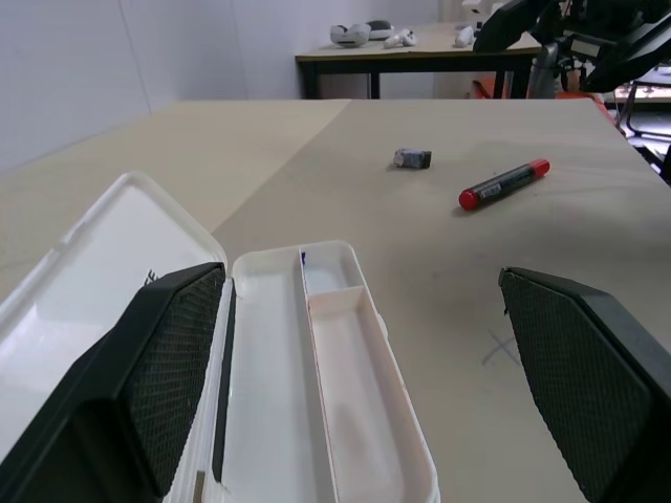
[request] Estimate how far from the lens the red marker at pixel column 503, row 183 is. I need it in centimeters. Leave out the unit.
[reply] 36.0
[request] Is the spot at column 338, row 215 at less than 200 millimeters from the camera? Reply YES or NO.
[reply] NO.
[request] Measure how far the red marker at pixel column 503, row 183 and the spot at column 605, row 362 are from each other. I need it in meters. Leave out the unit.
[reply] 0.322
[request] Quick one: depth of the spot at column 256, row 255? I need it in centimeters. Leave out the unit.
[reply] 28.9
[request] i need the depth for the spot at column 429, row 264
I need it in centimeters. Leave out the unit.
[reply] 28.6
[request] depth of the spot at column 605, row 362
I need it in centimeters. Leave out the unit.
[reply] 6.5
